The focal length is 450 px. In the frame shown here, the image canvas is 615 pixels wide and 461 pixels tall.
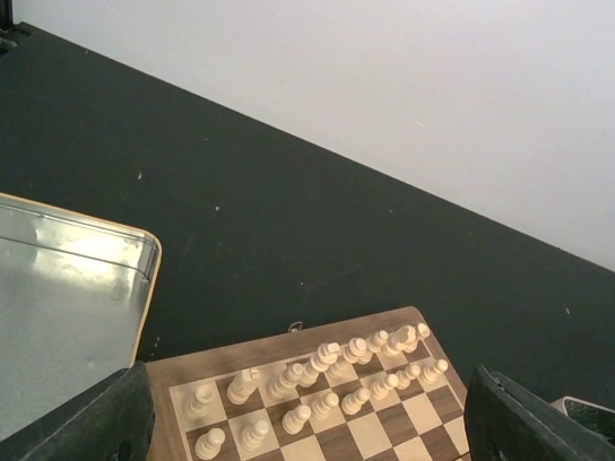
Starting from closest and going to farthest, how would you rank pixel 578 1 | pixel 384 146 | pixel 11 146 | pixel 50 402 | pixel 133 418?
pixel 133 418
pixel 50 402
pixel 11 146
pixel 578 1
pixel 384 146

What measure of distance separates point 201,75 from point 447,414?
0.513 metres

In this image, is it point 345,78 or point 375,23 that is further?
point 345,78

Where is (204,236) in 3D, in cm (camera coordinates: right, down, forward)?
(-10.3, 0.6, 44.4)

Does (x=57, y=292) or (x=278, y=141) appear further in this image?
(x=278, y=141)

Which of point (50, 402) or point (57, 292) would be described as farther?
point (57, 292)

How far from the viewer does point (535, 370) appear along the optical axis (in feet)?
1.697

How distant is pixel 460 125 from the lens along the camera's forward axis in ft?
2.086

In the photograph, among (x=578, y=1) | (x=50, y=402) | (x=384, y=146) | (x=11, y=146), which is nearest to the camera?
(x=50, y=402)

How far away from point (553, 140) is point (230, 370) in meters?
0.568

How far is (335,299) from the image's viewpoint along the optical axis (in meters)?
0.460

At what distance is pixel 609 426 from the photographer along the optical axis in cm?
45.9

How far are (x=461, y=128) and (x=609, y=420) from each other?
40.4 cm

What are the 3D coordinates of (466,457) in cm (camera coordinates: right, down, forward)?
(13.5, 19.3, 36.9)

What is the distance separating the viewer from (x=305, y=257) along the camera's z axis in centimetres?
48.5

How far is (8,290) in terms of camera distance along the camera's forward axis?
0.332 m

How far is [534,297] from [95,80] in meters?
0.644

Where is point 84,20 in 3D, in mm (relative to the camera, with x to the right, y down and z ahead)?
(-288, -270, 572)

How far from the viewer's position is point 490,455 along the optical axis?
0.082 meters

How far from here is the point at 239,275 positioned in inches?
16.94

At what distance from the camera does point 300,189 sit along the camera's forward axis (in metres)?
0.560

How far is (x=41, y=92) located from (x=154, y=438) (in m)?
0.401

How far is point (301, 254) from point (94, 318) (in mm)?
217
